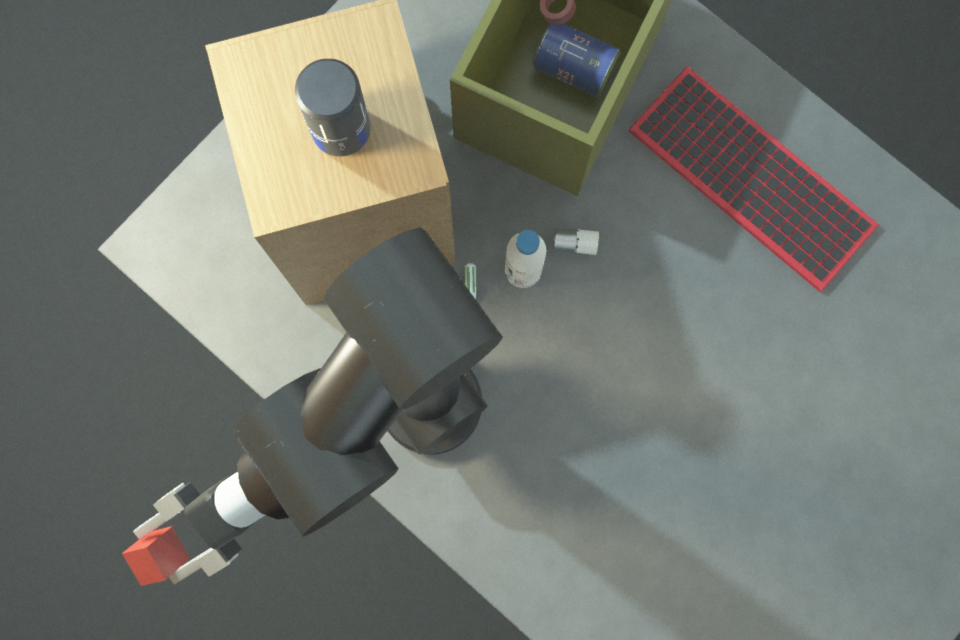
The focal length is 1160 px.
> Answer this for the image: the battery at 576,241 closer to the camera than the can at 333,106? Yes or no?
No.
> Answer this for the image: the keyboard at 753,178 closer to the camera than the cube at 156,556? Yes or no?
No.
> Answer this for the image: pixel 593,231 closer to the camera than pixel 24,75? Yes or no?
Yes.
